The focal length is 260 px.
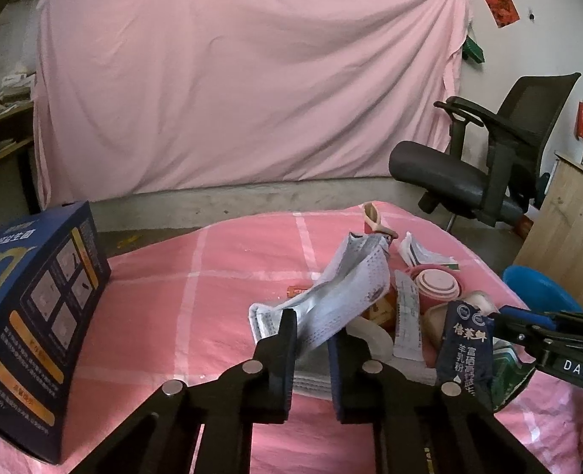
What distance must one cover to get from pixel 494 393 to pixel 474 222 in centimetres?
173.2

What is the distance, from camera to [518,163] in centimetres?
54.4

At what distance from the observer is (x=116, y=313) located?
0.160 metres

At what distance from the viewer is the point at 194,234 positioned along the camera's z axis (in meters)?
0.264

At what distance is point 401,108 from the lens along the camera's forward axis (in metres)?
0.956

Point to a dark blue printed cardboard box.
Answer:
(32, 329)

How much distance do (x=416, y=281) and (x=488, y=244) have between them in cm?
155.6

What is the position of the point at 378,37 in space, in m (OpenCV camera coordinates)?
(0.335, -0.831, 0.793)

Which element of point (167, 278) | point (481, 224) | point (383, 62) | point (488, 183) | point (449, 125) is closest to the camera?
point (167, 278)

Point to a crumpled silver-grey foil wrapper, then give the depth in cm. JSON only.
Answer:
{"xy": [342, 299], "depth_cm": 10.3}

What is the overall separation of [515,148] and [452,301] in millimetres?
533

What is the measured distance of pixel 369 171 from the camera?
1.113m

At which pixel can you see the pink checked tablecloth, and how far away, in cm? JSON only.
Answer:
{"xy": [231, 261], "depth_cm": 22.6}

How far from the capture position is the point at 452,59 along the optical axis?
0.800 metres

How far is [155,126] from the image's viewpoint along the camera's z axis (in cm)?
84.3

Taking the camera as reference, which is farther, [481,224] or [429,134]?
[481,224]

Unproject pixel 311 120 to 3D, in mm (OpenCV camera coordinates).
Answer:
(72, -464, 960)

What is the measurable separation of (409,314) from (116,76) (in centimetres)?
113.7

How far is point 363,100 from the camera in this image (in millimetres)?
927
